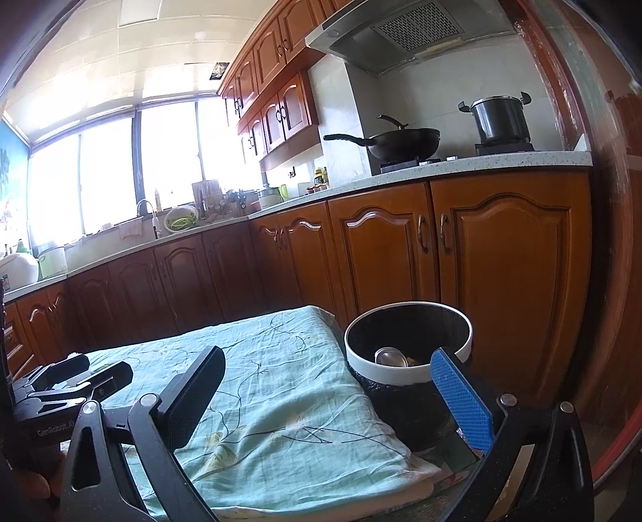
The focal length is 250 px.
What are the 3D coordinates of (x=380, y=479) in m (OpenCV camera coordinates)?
(0.047, 0.178, 0.157)

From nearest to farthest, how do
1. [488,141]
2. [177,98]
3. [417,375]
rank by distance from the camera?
[417,375] < [488,141] < [177,98]

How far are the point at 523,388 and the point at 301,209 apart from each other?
1149 mm

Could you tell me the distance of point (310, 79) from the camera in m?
1.186

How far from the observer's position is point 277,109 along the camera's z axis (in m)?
1.471

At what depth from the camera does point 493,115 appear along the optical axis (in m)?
0.528

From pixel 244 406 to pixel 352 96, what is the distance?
52.31 inches

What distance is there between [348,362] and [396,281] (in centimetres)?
51.9

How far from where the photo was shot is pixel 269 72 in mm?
1226

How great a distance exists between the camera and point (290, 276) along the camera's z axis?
55.48 inches

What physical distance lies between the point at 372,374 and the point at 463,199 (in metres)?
0.502

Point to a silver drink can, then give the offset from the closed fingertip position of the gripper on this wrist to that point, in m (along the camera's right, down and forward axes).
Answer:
[390, 357], offset (0.086, 0.074, 0.185)

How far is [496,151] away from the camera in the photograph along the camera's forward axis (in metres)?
0.578

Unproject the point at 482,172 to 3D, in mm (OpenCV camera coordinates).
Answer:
(376, -249, 470)

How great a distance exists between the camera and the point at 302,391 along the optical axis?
301 mm

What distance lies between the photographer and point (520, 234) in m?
0.450

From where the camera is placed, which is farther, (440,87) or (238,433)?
(440,87)

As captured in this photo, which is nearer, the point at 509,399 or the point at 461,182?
the point at 509,399
